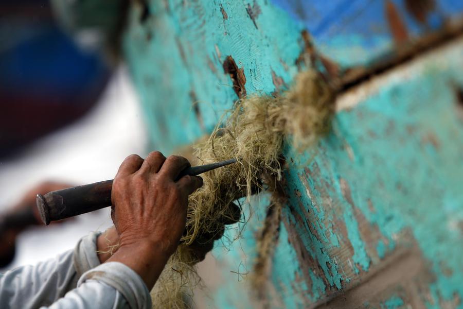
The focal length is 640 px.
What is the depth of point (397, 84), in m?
0.60
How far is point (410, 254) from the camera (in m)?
0.64
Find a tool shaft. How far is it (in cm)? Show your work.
Position in the image: (93, 195)
Edges: (39, 209), (235, 160)
Span in pixels = sqrt((235 - 39)^2 + (209 - 160)^2) = 202 px
Physical span: about 23.5 cm
Distance from the camera = focal length * physical span / span in pixels = 640 * 23.5 / 202 = 74.5 cm
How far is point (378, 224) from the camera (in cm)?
67.1
